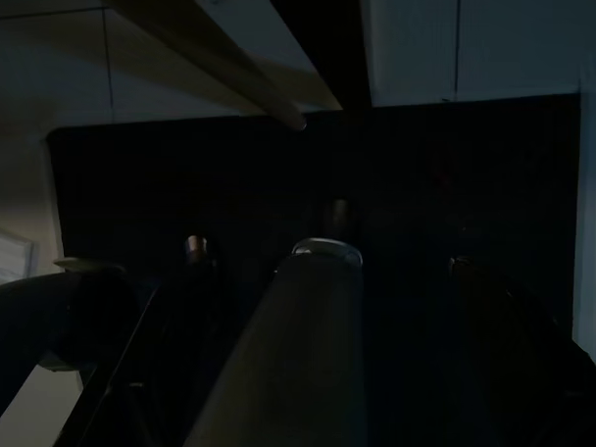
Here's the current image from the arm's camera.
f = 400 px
The distance separating the surface at [200, 104] and the surface at [536, 89] is roughly 516 millimetres.
In terms of distance to the camera, between the surface at [440, 51] and the surface at [51, 340] the larger belongs to the surface at [440, 51].
The direct distance between the surface at [51, 340] and the surface at [446, 24] works out to 639 millimetres.
The surface at [418, 68] sits 598 millimetres from the camera.
The camera sees the surface at [211, 117] at a depth of 649 millimetres.
The camera is separated from the surface at [536, 89] by 572 millimetres.
